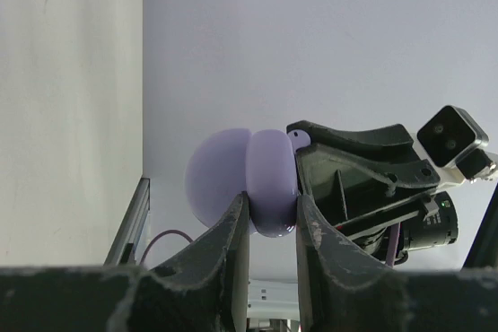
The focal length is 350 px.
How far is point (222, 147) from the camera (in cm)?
16.0
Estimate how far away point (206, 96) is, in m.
0.720
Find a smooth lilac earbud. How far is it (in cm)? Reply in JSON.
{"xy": [271, 170], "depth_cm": 13.4}
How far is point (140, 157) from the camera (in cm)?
66.1
